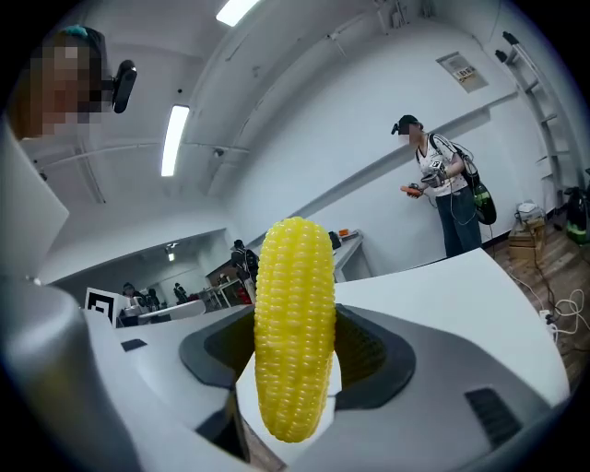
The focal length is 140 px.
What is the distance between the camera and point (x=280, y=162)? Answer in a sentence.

That's 2.12 meters.

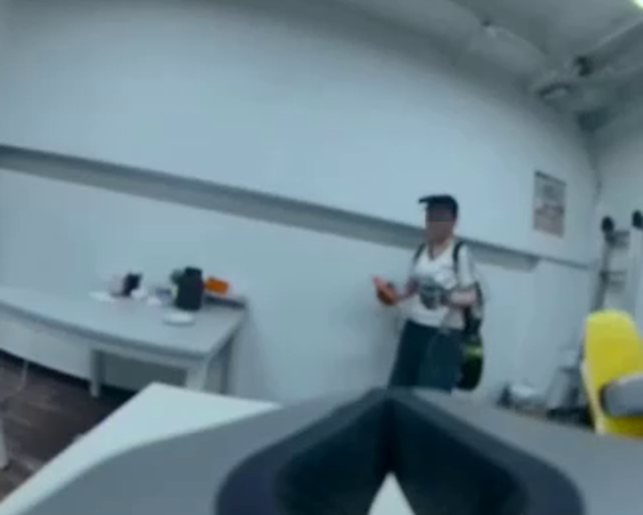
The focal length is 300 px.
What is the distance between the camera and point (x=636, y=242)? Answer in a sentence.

That's 1.69 meters.

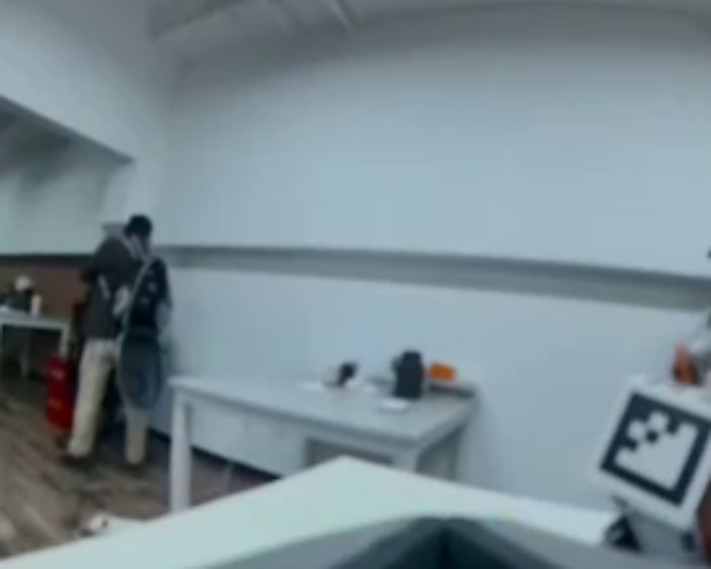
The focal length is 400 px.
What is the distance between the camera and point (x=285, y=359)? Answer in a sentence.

That's 2.48 meters.

